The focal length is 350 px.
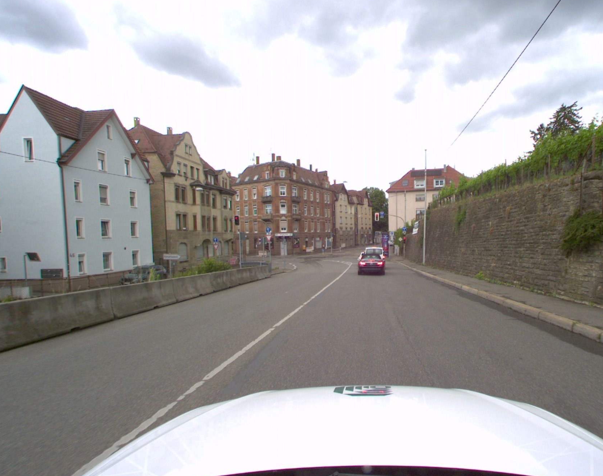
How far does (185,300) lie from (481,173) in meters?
18.1

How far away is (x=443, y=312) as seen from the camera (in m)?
8.05

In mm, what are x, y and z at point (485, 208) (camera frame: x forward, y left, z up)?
(16301, -9217, 1445)

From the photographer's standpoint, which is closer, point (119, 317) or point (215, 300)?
point (119, 317)

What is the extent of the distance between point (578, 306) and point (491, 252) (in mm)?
7572

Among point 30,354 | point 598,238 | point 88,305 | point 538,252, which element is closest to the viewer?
point 30,354

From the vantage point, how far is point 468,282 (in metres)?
14.3

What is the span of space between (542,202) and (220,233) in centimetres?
4796

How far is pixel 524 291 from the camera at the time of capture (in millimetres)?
9865

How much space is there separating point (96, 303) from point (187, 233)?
123 ft

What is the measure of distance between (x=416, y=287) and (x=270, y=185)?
204 ft

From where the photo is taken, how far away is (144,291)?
11339 mm

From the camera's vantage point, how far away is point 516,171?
15.3 metres

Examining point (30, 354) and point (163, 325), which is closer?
point (30, 354)

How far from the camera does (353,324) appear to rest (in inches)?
277

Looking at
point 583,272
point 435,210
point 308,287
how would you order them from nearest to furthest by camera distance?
1. point 583,272
2. point 308,287
3. point 435,210

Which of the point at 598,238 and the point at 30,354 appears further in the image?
the point at 598,238

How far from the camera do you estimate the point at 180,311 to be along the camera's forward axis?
1037cm

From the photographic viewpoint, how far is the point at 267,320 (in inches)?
309

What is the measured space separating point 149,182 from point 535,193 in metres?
36.2

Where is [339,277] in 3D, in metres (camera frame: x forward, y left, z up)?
(20.78, -2.37, -2.35)

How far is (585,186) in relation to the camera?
27.2 ft

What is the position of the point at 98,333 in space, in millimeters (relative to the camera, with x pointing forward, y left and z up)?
(7934, 4090, -1967)
